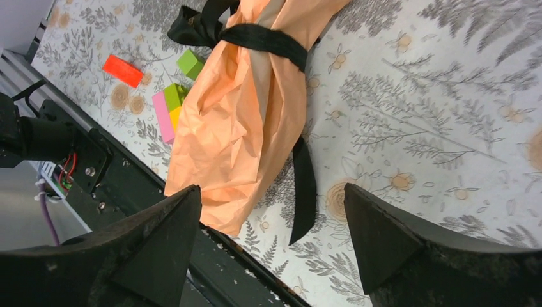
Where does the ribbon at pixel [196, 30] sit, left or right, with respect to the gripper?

Left

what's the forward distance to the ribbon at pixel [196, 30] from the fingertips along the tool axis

Around 17.6 cm

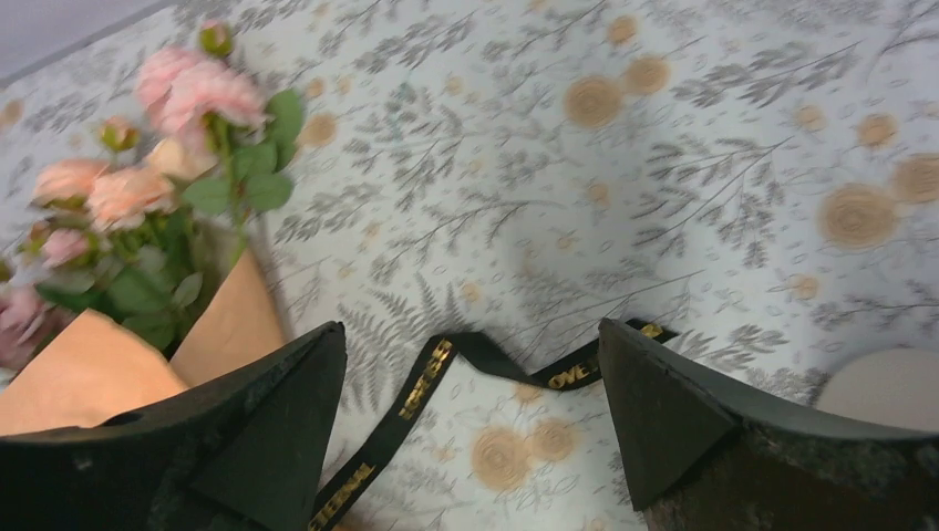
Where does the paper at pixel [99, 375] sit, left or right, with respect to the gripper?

Left

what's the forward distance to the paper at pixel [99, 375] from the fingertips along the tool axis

Around 5.4 cm

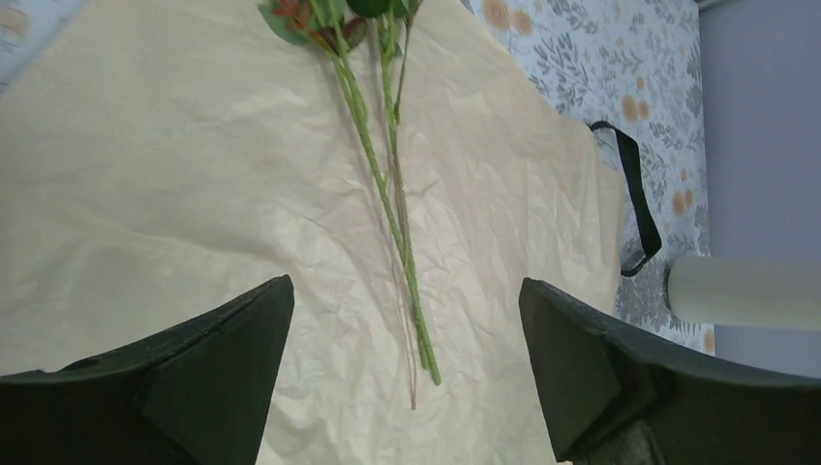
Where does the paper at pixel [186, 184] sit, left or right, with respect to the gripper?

Left

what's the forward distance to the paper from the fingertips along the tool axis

Around 10.8 cm

